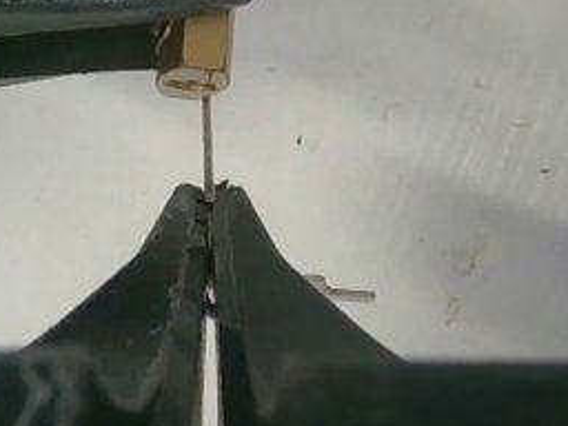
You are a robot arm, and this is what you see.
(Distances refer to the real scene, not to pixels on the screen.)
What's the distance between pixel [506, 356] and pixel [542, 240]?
2.7 cm.

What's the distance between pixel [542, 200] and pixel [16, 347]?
19.3 cm.

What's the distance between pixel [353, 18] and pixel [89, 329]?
16.1 cm.

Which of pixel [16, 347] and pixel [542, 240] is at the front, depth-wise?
Pixel [542, 240].

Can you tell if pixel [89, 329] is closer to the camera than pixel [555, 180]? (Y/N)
Y.

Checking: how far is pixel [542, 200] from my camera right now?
20.0 cm.

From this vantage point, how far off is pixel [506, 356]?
20.5 cm.

